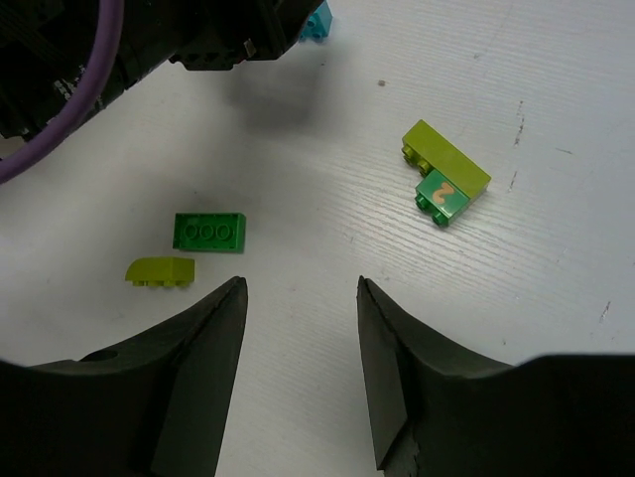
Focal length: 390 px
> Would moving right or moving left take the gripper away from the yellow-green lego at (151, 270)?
Right
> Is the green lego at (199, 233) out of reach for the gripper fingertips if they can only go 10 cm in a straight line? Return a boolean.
True
